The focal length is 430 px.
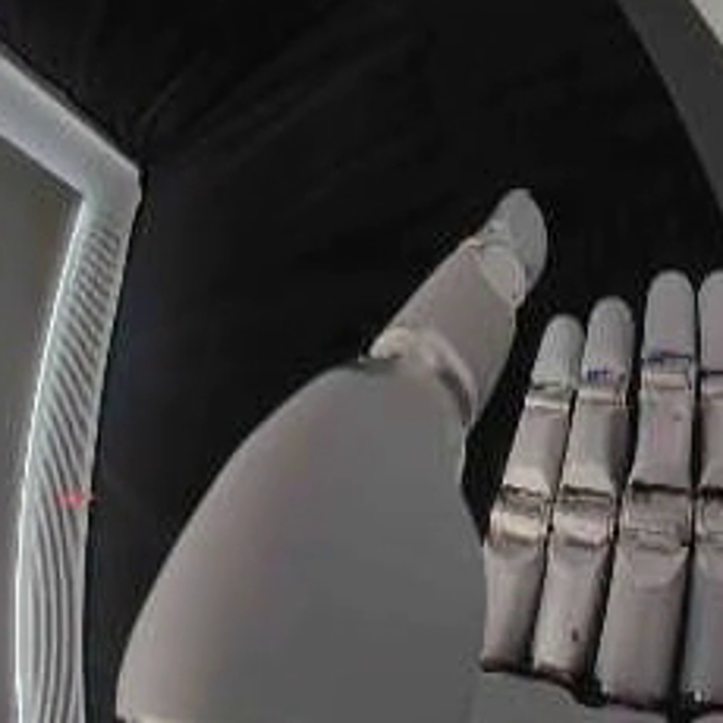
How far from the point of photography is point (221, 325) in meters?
1.040

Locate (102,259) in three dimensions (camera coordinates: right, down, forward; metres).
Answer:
(-0.975, -0.319, 1.455)

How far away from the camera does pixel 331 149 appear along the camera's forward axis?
0.999m

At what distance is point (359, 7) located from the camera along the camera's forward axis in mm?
1142

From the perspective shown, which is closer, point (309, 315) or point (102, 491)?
point (309, 315)

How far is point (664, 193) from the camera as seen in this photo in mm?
543

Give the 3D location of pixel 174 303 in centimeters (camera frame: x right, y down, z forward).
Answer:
(-55.1, -14.3, 120.4)

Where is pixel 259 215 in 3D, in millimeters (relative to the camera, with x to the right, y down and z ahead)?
(-268, -303, 1082)

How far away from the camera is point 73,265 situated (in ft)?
4.504

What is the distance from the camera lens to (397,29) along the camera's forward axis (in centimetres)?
101.1

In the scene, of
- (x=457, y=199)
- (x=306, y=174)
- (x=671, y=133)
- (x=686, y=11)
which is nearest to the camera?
(x=686, y=11)

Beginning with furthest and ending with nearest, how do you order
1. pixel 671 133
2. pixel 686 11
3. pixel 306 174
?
pixel 306 174 → pixel 671 133 → pixel 686 11

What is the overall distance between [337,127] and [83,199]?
108.6cm

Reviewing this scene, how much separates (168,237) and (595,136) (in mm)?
1264

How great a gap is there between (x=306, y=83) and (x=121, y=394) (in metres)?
0.934

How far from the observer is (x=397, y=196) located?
840 mm

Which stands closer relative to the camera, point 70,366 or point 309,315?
point 309,315

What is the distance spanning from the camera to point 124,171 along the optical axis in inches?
62.46

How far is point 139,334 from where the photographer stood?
1.285m

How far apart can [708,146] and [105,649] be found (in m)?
1.542

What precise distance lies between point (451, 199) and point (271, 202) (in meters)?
0.500

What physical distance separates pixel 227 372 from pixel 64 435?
0.737 metres

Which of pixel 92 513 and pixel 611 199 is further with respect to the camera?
pixel 92 513
